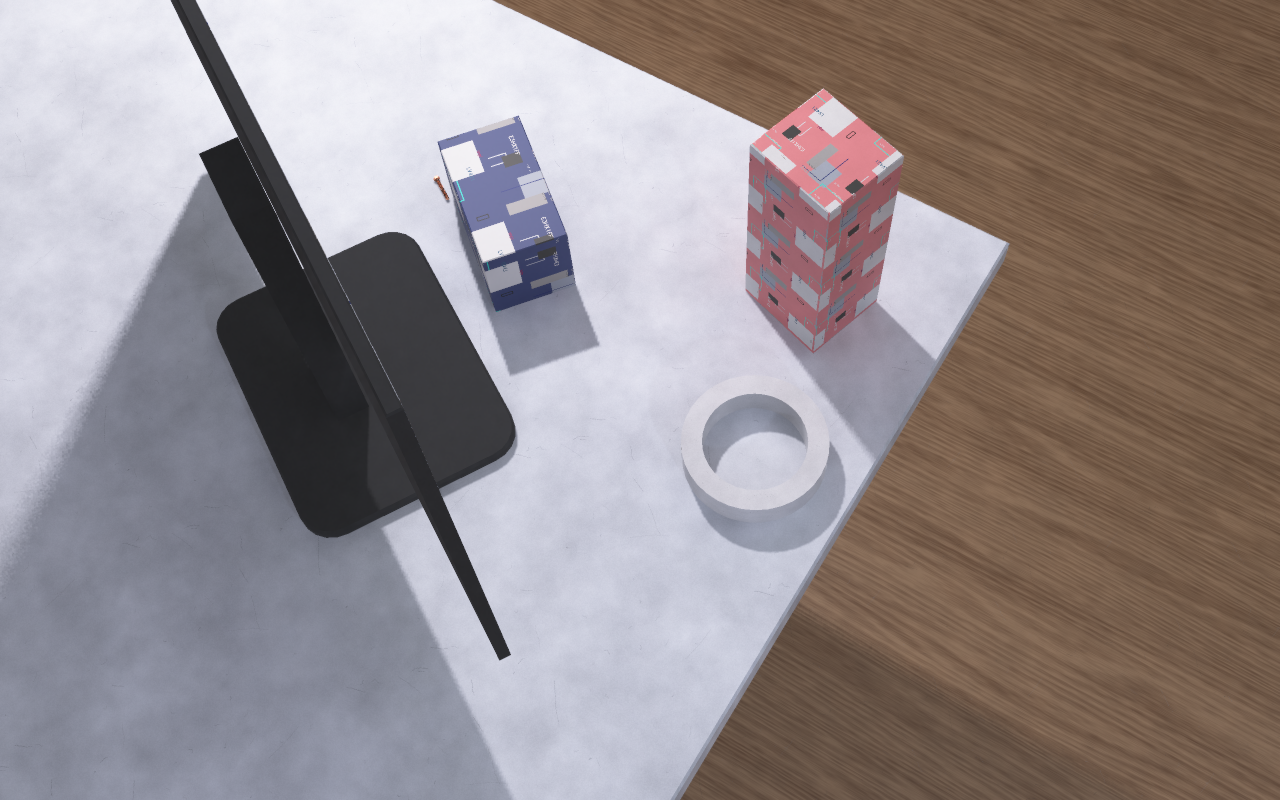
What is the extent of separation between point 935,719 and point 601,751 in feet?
2.719

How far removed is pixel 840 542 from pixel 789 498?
2.633 ft

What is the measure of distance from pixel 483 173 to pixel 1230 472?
3.764 feet

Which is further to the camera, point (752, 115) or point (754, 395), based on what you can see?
point (752, 115)

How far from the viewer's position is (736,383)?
1.084 meters

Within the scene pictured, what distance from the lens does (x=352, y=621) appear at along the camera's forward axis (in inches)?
41.06

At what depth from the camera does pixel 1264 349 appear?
75.34 inches

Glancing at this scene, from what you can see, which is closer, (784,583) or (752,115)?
(784,583)

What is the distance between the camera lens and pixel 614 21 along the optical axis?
220.3cm

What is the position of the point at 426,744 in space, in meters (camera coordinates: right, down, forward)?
(-0.144, 0.233, 1.002)

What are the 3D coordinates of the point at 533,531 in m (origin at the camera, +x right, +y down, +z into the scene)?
(-0.077, 0.095, 1.066)

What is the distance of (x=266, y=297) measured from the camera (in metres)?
1.152

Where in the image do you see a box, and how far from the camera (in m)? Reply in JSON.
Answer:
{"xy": [819, 218], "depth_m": 0.964}

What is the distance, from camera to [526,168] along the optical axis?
111.7 centimetres

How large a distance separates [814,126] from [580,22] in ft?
4.266

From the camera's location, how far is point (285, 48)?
1.273 meters

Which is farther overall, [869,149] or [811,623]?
[811,623]

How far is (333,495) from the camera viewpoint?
1.075m
